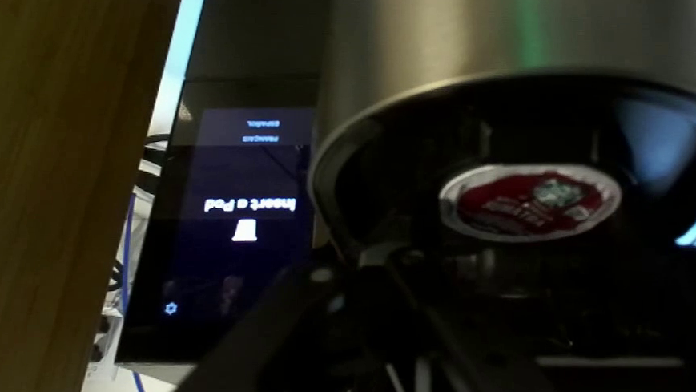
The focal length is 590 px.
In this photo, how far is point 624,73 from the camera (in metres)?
0.109

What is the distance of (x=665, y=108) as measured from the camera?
4.72 inches

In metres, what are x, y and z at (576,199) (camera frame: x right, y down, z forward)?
(0.061, 0.001, 0.151)

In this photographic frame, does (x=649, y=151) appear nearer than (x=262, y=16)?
Yes

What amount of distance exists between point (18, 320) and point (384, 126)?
264 millimetres

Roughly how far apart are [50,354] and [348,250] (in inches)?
8.03

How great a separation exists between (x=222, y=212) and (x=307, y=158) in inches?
1.59

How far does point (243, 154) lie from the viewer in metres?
0.254

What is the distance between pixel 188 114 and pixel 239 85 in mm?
25

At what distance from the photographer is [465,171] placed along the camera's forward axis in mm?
144

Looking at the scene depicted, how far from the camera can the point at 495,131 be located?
0.438 ft

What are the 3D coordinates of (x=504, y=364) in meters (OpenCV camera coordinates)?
(0.023, 0.025, 0.085)

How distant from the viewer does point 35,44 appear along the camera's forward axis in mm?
358

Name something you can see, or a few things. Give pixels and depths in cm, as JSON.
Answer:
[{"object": "wooden board", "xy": [18, 131], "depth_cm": 33.9}]

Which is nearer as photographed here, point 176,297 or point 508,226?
point 508,226

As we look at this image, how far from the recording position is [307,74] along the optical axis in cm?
26.7

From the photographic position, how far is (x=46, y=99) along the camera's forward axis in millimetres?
355

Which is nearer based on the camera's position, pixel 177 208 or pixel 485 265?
pixel 485 265
